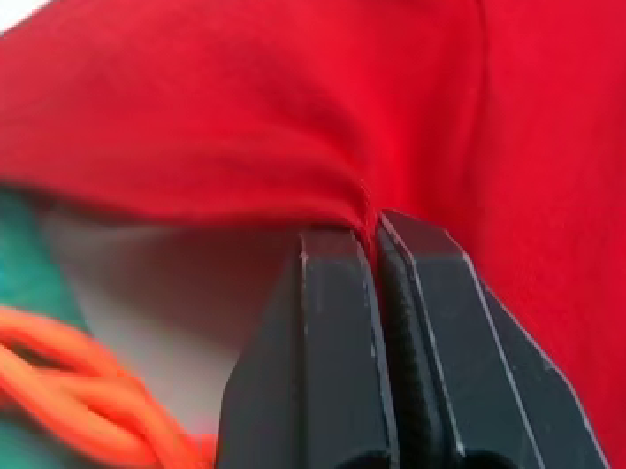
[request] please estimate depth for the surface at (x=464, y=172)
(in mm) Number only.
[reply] 115
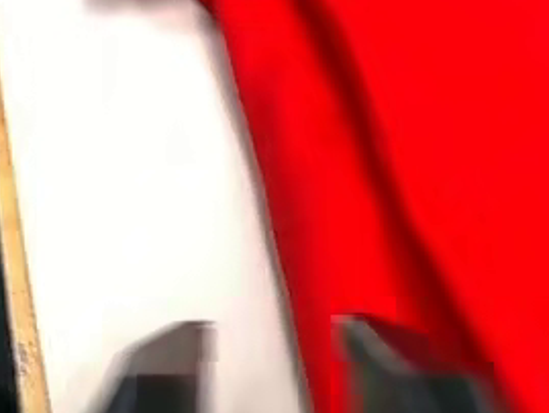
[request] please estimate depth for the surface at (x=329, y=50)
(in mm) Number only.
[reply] 199
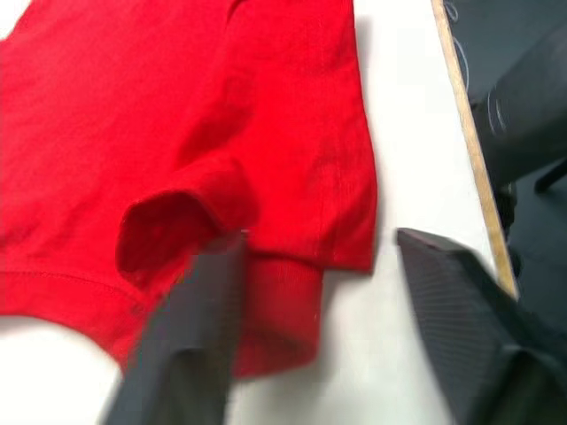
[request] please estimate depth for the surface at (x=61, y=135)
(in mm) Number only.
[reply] 168
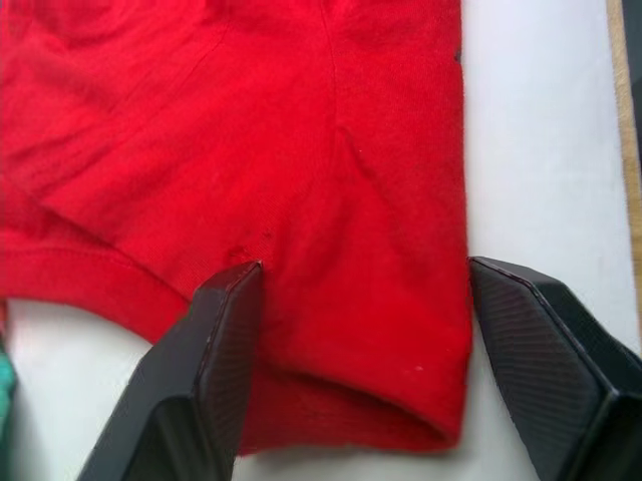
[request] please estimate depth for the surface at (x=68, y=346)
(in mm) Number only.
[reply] 121
